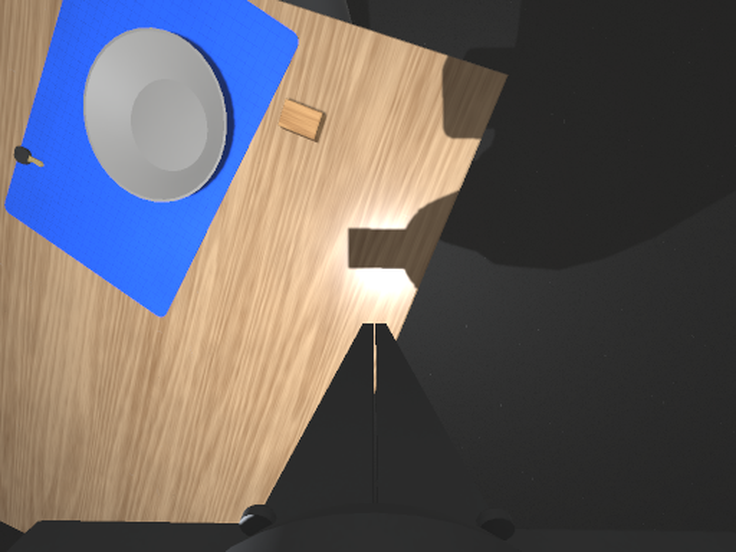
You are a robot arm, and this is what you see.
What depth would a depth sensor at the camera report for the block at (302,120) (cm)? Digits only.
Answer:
29
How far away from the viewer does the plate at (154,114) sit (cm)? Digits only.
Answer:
32
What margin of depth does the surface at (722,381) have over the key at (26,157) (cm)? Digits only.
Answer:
59
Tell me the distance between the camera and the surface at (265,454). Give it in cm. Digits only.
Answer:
39
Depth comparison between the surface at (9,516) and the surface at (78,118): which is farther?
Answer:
surface at (9,516)
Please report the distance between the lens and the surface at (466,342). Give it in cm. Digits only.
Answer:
104
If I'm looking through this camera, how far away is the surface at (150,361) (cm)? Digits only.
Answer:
39
